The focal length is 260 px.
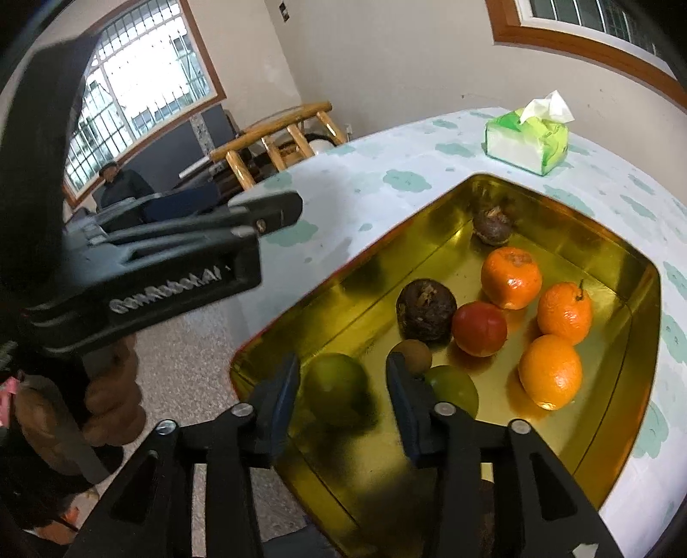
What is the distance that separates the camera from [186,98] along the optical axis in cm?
169.0

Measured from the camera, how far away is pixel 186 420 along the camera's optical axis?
0.84 meters

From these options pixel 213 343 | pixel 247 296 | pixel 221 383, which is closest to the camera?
pixel 247 296

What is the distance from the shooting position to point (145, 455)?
49 millimetres

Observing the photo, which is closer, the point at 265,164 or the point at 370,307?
the point at 370,307

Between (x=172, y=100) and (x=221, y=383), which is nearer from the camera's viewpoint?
(x=221, y=383)

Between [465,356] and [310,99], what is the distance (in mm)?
2574

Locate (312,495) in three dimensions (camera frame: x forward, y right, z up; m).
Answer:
(0.089, -0.013, -0.088)

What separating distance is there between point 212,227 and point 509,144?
14.04 inches

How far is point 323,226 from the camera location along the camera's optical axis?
265 mm

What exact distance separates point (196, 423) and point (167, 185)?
2.08m

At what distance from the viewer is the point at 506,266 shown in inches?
5.42

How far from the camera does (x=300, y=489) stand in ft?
0.27

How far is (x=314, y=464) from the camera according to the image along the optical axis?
124 millimetres

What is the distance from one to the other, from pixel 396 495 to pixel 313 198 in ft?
1.01

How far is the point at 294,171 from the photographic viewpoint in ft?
1.26

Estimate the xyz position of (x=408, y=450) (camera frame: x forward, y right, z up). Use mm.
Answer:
(69, 20, -49)

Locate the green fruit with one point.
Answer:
[335,389]
